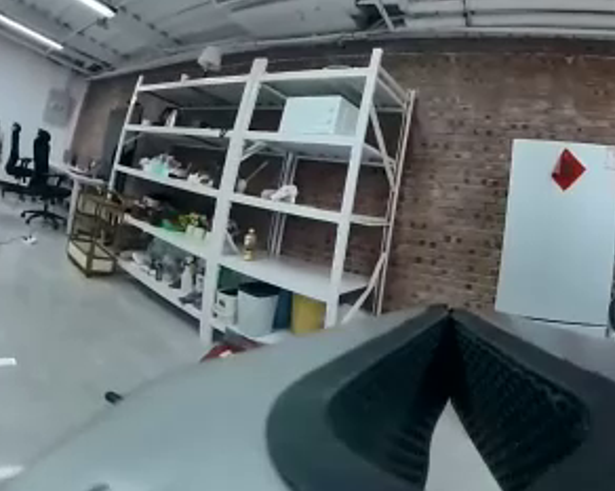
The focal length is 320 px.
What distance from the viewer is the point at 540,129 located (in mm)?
1559

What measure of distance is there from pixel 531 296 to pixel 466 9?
70.68 inches

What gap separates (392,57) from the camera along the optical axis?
219.9 centimetres

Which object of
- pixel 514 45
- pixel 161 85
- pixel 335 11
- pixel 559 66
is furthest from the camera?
pixel 161 85

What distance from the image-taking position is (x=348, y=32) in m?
2.274

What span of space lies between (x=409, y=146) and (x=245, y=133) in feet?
3.782

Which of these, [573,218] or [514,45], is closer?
[573,218]

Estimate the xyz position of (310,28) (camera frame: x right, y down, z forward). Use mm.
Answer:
(-105, -1857, 2463)

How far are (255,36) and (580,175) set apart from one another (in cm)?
317.0

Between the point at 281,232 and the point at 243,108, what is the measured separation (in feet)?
3.361

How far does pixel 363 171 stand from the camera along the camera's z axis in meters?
2.355

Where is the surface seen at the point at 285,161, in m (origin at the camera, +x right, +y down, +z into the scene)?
(-0.205, -0.687, 2.712)

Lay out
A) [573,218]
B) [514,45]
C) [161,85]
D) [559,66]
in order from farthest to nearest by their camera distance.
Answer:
[161,85], [514,45], [559,66], [573,218]

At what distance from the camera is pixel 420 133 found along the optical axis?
207.8cm

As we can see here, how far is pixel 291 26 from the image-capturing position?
251.7 cm

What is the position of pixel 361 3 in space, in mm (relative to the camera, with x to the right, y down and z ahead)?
(257, -1729, 1887)

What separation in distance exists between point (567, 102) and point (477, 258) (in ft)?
4.095

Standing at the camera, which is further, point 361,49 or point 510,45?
point 361,49

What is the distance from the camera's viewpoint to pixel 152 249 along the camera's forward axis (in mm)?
3488

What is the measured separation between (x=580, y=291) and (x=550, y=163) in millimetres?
613

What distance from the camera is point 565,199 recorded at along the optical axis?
107.0cm

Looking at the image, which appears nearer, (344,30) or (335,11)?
(335,11)

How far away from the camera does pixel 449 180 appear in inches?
77.21
